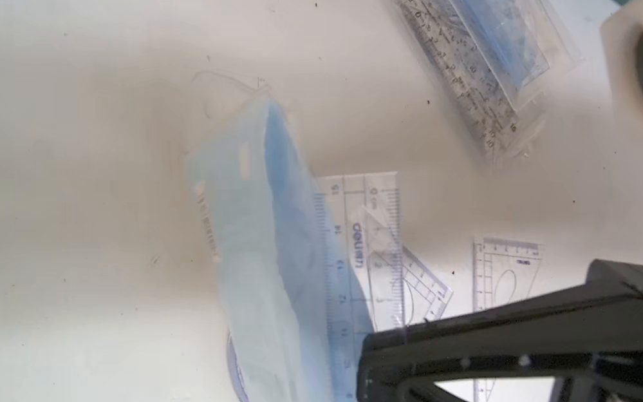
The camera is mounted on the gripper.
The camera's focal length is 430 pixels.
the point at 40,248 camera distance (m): 0.199
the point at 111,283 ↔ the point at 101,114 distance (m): 0.077
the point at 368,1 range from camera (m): 0.295
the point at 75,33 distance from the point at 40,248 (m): 0.099
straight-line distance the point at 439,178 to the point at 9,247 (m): 0.237
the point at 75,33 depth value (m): 0.226
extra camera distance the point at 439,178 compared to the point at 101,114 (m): 0.066
